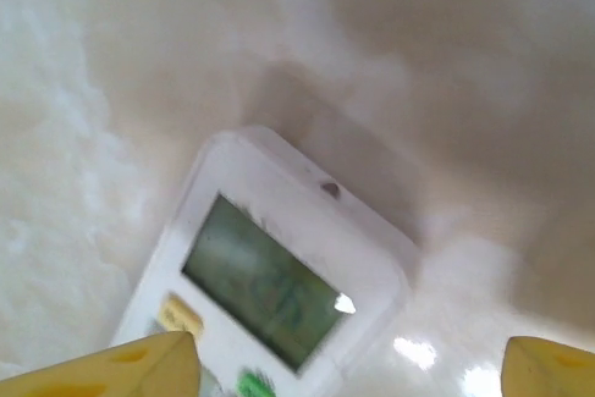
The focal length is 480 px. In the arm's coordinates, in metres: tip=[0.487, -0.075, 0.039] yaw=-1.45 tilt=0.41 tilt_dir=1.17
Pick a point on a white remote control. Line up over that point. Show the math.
White remote control: at (275, 288)
Spot straight below the gripper: (362, 339)
Offset right in the image ≈ -0.021 m
Offset up in the image ≈ 0.008 m
Image right, in the arm's axes = (cos(yaw), sin(yaw)) = (cos(-1.45), sin(-1.45)) = (0.121, -0.993)
Image up, in the arm's axes = (-sin(yaw), cos(yaw)) = (0.993, 0.121)
Move = offset right × image right + offset up × image up = -0.021 × (0.121, -0.993) + 0.008 × (0.993, 0.121) = (0.005, 0.022) m
Target = tip + move = (0.487, -0.075) + (0.005, 0.022) = (0.492, -0.053) m
Length of the move = √(0.005² + 0.022²) = 0.023 m
Lined up to begin with (within 0.02 m)? 0.023 ≥ 0.02, so no
